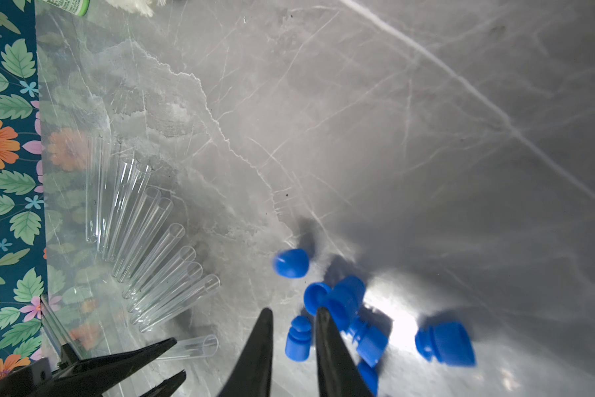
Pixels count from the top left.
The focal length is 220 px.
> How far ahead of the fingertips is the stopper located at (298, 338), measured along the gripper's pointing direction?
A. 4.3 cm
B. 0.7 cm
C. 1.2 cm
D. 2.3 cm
D. 2.3 cm
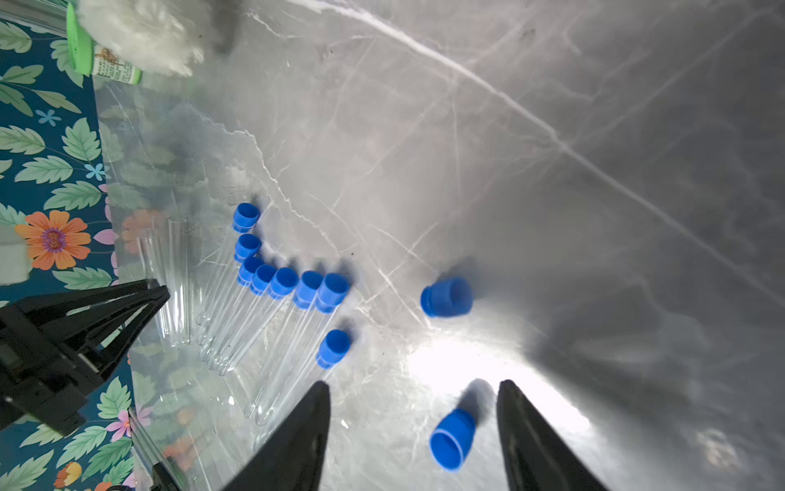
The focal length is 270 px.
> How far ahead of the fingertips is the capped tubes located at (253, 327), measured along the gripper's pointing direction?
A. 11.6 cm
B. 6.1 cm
A. 11.6 cm
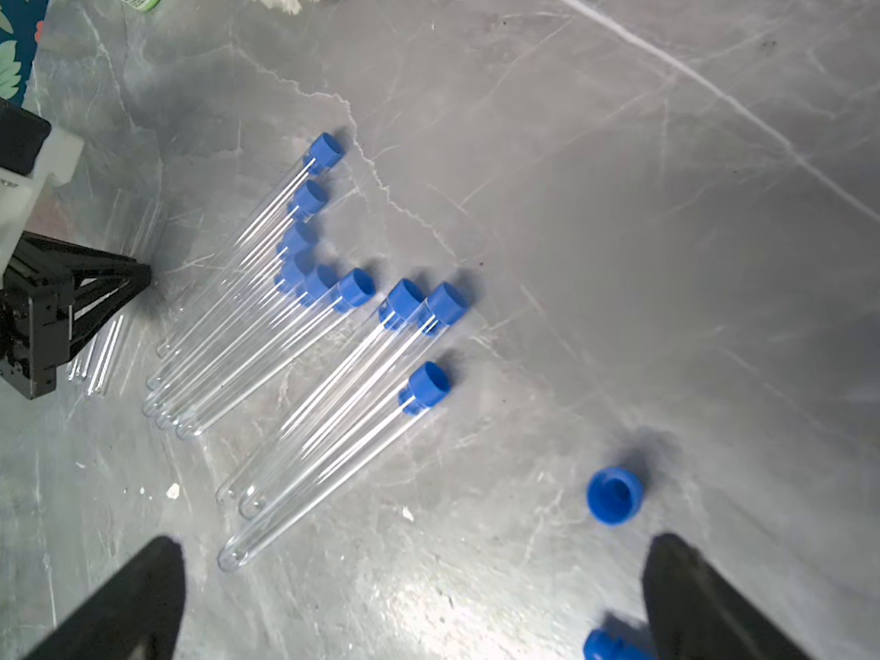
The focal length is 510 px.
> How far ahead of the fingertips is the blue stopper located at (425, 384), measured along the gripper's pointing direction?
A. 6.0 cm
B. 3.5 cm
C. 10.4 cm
C. 10.4 cm
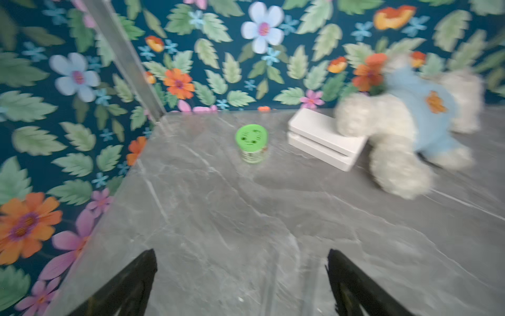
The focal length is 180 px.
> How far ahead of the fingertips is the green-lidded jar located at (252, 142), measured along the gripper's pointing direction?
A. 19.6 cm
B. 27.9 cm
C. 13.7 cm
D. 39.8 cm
B. 27.9 cm
